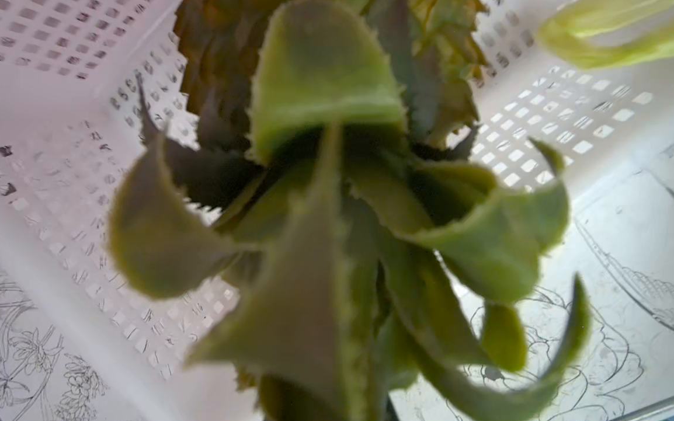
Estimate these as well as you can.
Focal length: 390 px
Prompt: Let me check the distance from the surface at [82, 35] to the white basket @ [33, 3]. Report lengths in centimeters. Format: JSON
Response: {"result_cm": 4}

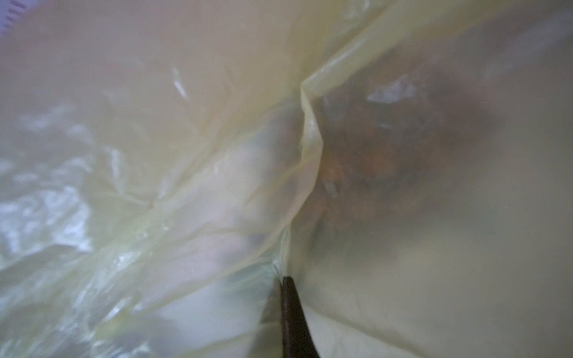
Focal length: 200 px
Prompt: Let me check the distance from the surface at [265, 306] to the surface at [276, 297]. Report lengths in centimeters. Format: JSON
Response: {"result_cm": 9}

